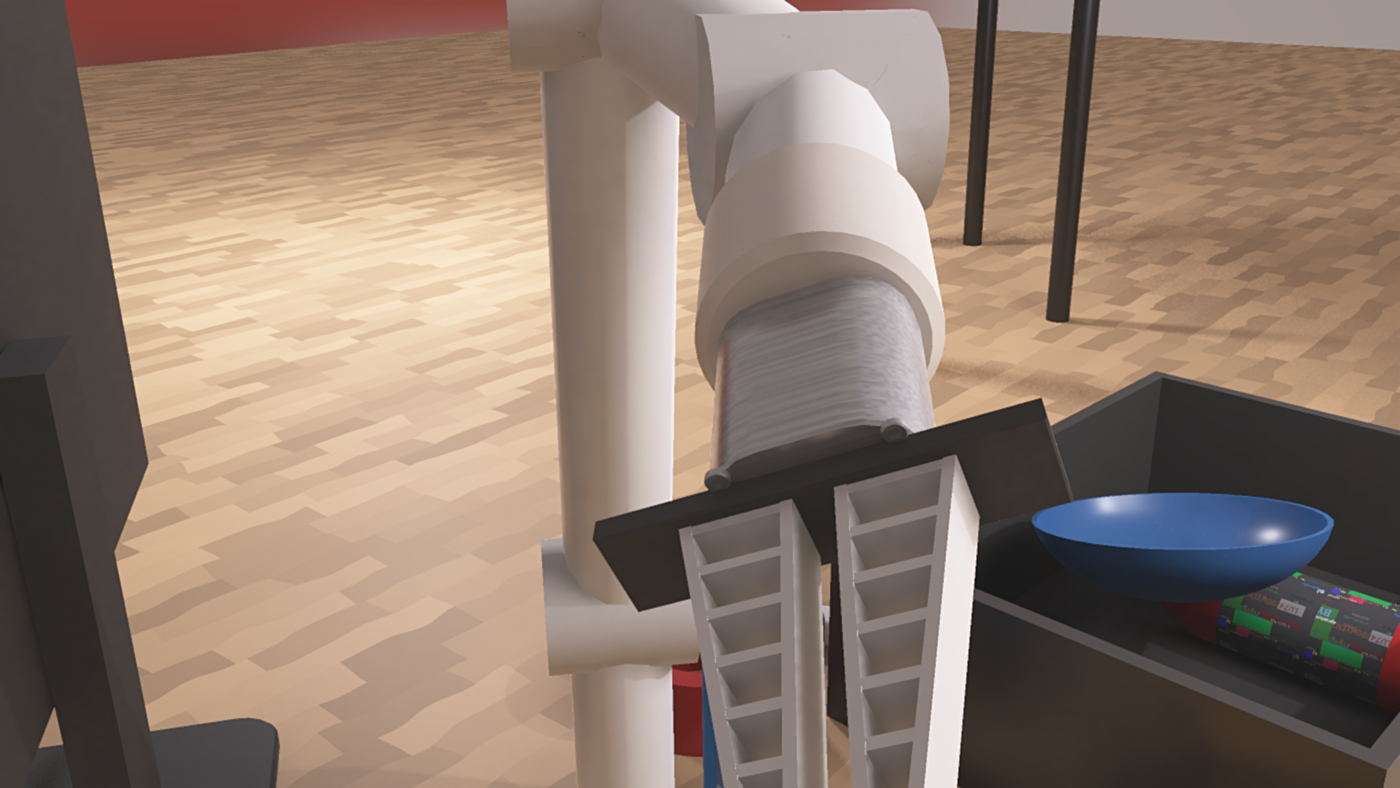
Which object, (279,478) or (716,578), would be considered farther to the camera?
(279,478)

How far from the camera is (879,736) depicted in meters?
0.181

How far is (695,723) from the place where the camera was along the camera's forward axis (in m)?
0.721

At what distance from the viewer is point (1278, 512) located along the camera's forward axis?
2.633ft

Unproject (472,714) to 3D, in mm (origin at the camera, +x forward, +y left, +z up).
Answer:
(772, 140, -198)

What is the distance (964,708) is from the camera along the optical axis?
684mm

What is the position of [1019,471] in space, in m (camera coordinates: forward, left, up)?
(0.220, -0.056, -0.014)

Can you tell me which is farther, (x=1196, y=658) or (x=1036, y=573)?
(x=1036, y=573)

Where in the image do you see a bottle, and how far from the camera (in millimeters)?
[1309, 634], 762 millimeters

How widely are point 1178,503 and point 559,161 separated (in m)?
0.590

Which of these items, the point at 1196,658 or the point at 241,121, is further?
the point at 241,121

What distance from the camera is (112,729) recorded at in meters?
0.591

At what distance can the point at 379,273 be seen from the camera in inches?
68.93

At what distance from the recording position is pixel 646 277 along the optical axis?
1.440 ft

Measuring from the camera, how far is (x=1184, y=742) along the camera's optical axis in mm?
591

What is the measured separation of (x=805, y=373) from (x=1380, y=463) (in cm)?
78.1

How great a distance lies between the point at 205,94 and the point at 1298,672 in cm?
355.0

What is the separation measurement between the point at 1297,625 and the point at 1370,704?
2.56 inches
